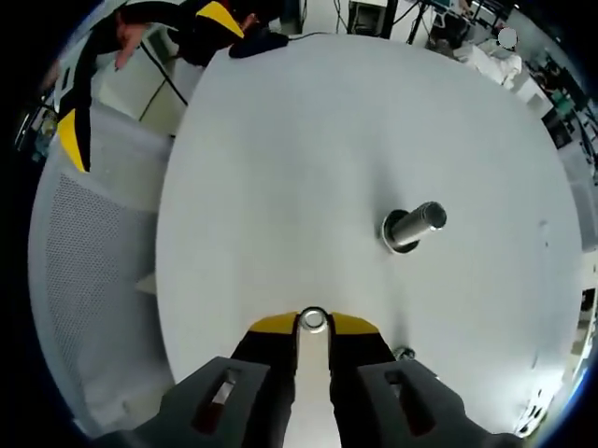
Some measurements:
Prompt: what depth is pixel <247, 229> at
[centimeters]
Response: 16.6

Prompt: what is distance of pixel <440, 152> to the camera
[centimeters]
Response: 17.8

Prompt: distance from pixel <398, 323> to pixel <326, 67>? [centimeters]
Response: 32.6

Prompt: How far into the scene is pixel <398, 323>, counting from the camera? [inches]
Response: 5.6

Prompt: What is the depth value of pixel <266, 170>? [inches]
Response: 7.0

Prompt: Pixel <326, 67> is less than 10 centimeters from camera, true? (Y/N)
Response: N.

